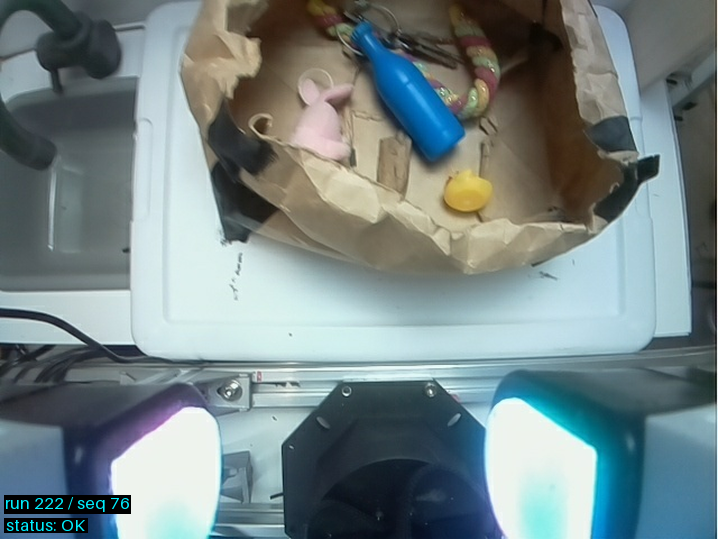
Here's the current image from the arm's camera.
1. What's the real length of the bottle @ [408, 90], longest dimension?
4 in
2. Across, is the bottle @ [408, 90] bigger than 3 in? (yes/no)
no
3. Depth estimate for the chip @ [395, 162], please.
11 in
